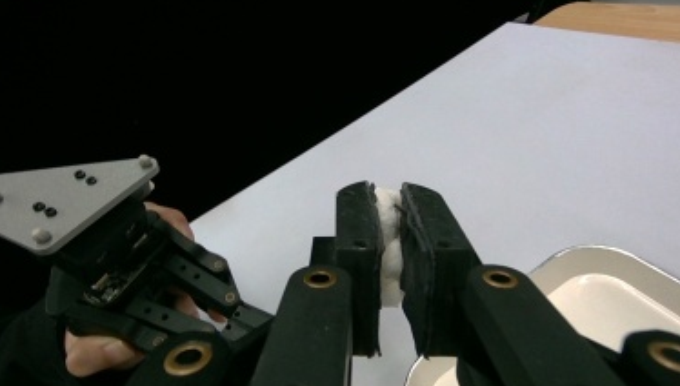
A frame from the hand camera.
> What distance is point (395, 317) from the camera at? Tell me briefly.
The distance between the lens and point (395, 317) is 26.7 centimeters.
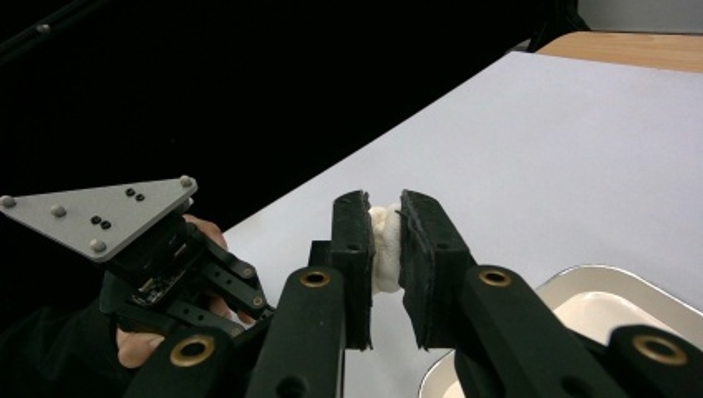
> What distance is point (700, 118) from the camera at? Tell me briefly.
The distance between the lens and point (700, 118) is 28.4 centimeters.
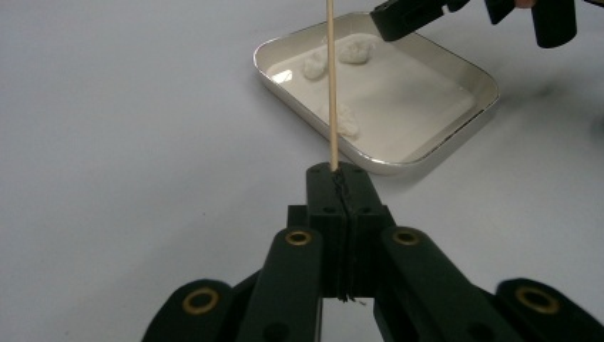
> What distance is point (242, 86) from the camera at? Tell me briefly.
The distance between the lens and point (242, 86) is 23.3 centimeters.
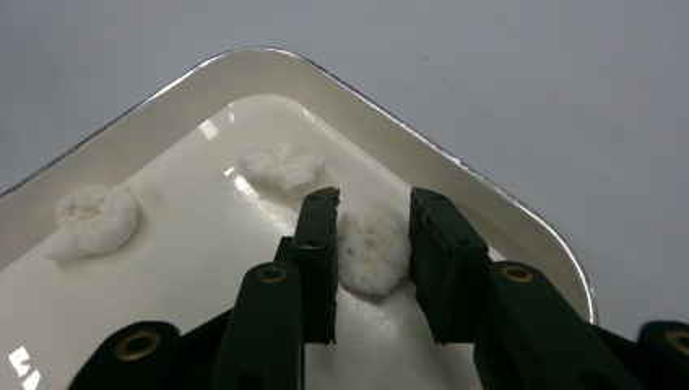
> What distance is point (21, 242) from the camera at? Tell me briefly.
The distance between the lens and point (21, 242) is 11.2 centimeters.
